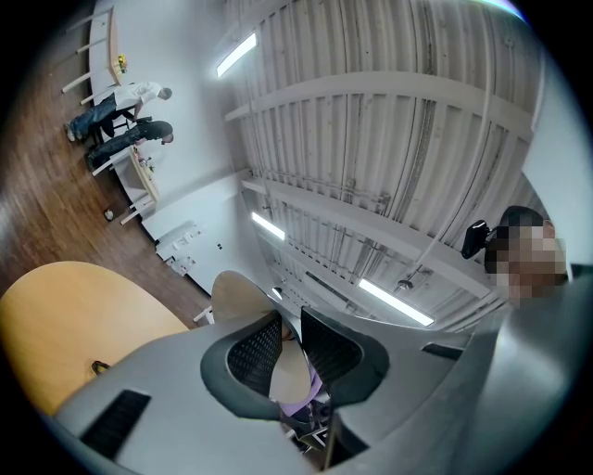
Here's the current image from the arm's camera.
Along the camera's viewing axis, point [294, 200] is 7.9 feet out.
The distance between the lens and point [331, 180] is 6.8 feet.
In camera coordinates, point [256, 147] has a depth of 9.3 feet.
